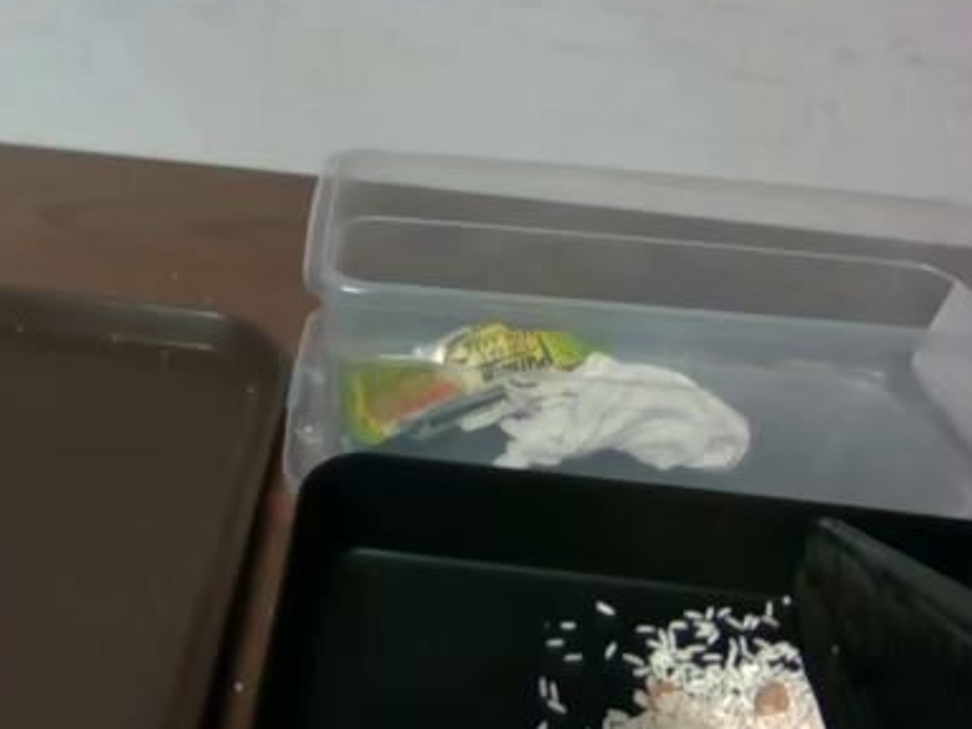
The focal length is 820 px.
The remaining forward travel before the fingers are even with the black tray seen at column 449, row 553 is 172 millimetres.
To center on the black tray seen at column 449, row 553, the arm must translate right.
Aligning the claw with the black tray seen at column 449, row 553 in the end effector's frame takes 28 millimetres right and 146 millimetres down.
